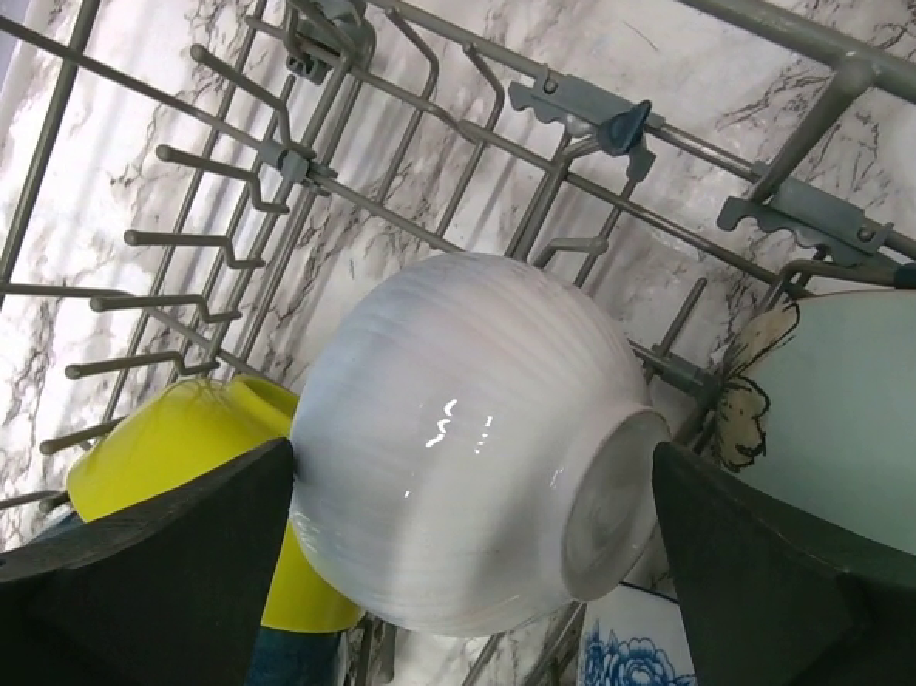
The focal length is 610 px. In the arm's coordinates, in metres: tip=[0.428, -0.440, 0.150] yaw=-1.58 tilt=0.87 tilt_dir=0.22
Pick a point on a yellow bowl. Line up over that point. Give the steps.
Yellow bowl: at (169, 448)
Where the gripper would land: (472, 454)
Gap right in the image ≈ -0.102 m
Gap up in the image ≈ -0.003 m
Image right, in the arm's axes = (cos(yaw), sin(yaw)) = (cos(-1.58), sin(-1.58)) = (-0.009, -1.000)
Image up, in the arm's axes = (-sin(yaw), cos(yaw)) = (1.000, -0.009)
Move = gap right × image right + gap up × image up = -0.102 × (-0.009, -1.000) + (-0.003) × (1.000, -0.009) = (-0.002, 0.102) m
Goal = tip + move = (0.428, -0.440) + (-0.002, 0.102) = (0.426, -0.338) m
Length of the move = √((-0.002)² + 0.102²) = 0.102 m
Lined up already (within 0.02 m)? 0.102 ≥ 0.02, so no
